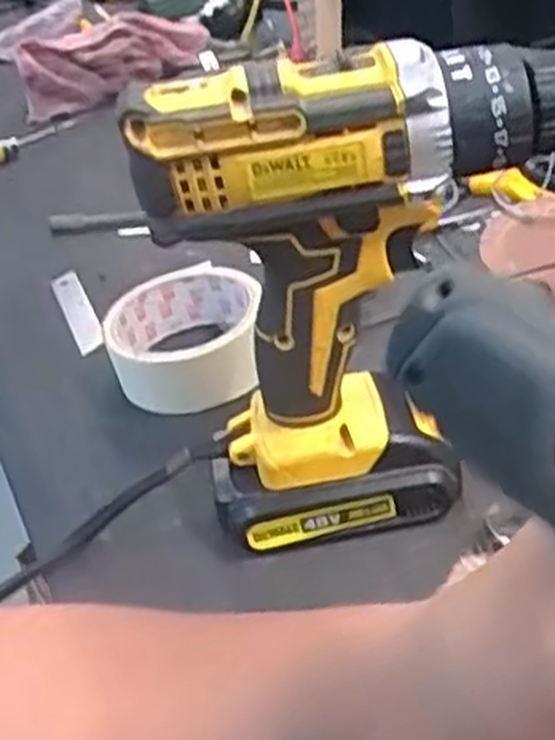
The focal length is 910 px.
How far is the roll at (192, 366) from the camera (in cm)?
51.8
